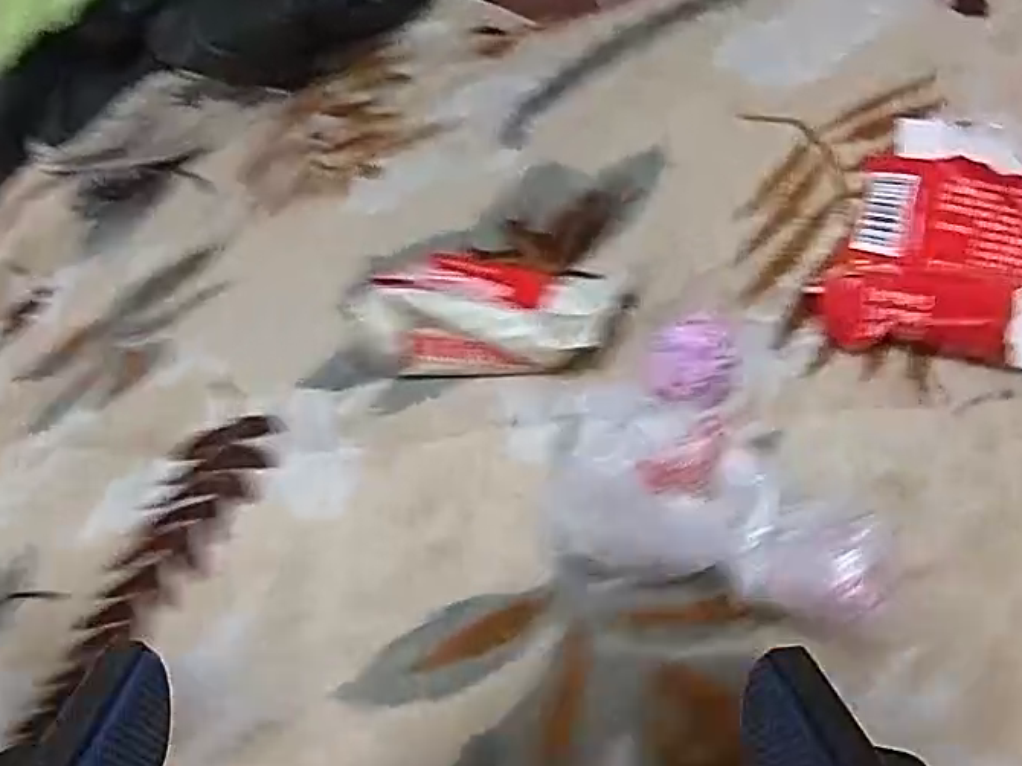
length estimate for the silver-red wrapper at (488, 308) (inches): 4.1
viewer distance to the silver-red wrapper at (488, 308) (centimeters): 32.7
